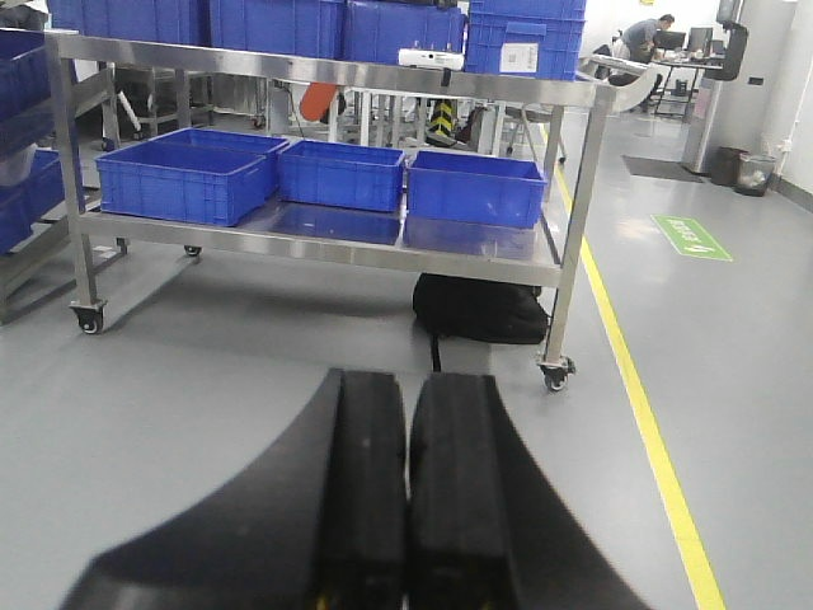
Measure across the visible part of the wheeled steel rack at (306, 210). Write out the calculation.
True span: about 140.7 cm
Opposite edges: (66, 193), (583, 231)
Apparent span = sqrt((583 - 66)^2 + (231 - 193)^2) = 518 px
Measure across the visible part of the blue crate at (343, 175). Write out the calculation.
True span: about 41.0 cm
Opposite edges: (279, 169), (402, 182)
Apparent span = sqrt((402 - 279)^2 + (182 - 169)^2) = 124 px
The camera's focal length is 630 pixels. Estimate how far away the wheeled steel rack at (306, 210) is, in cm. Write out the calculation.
Depth = focal length * true span / apparent span = 630 * 140.7 / 518 = 171.1 cm
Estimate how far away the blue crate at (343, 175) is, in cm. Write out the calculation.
Depth = focal length * true span / apparent span = 630 * 41.0 / 124 = 208.3 cm
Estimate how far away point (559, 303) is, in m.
1.732
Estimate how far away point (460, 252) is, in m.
1.773
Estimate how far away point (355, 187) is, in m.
2.086
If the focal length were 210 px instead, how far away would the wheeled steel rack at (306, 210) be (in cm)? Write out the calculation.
Depth = focal length * true span / apparent span = 210 * 140.7 / 518 = 57.0 cm
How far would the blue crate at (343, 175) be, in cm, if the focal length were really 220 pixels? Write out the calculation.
Depth = focal length * true span / apparent span = 220 * 41.0 / 124 = 72.7 cm
